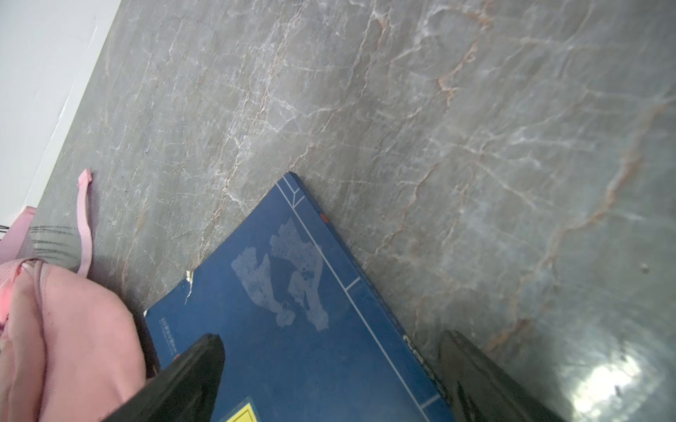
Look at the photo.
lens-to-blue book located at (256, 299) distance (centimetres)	13.0
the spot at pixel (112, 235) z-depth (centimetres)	24.7
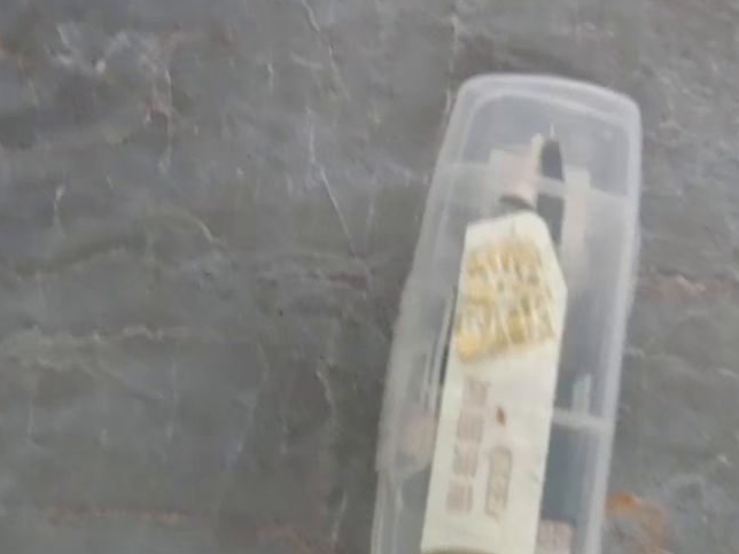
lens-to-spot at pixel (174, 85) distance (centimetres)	18.3
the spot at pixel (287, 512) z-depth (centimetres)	15.6
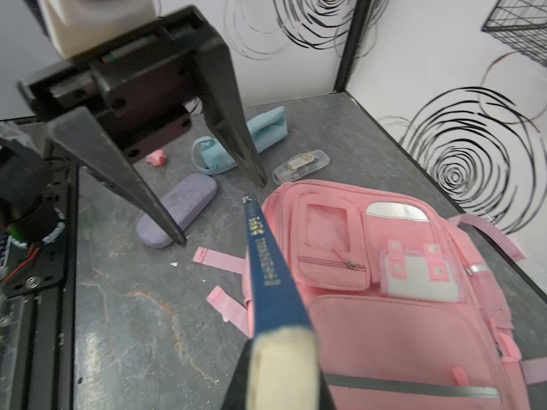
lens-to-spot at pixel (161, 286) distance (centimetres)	41.6
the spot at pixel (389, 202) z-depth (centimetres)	47.3
